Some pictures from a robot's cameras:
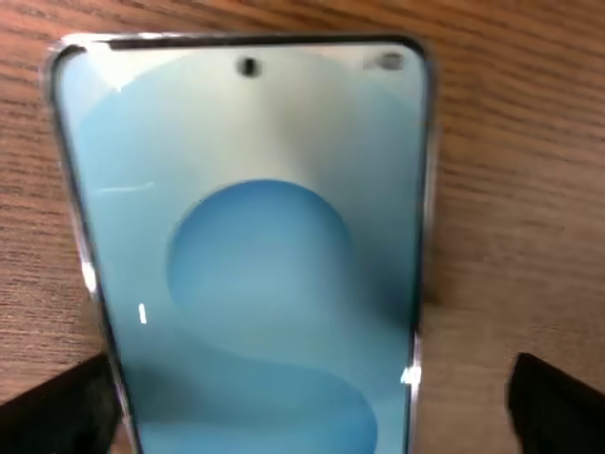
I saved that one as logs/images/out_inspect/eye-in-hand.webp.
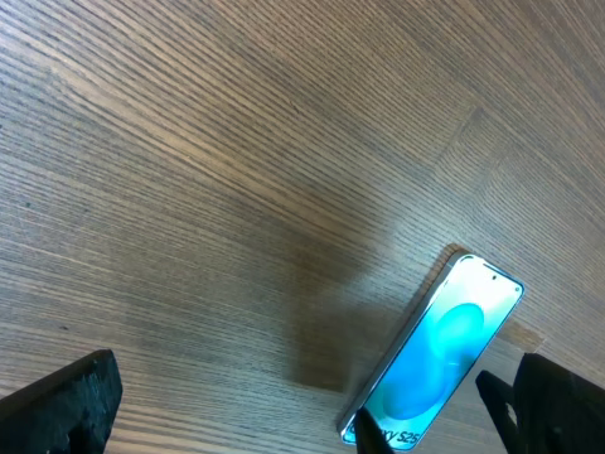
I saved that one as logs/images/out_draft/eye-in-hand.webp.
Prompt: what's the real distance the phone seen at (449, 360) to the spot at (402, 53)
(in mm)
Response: About 195mm

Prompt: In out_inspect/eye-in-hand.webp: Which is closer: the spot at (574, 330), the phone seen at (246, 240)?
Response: The phone seen at (246, 240)

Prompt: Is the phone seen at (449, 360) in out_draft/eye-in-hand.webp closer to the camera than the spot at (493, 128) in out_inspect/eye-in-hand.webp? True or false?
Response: False

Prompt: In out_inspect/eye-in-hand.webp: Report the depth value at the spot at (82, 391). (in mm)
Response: About 80mm

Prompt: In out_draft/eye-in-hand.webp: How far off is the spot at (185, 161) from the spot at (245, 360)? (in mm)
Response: About 110mm

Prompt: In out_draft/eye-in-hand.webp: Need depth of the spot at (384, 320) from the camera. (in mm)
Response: About 244mm

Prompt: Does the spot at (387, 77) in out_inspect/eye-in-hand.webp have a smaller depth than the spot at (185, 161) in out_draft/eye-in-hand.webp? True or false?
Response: True

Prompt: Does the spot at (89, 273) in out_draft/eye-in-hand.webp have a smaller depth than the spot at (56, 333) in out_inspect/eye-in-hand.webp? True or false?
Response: False

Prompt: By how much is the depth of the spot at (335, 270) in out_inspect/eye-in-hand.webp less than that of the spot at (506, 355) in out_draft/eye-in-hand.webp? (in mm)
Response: 207mm

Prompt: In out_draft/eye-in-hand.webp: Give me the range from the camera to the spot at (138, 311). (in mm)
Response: About 190mm

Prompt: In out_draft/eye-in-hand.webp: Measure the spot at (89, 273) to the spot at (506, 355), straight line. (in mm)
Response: About 283mm

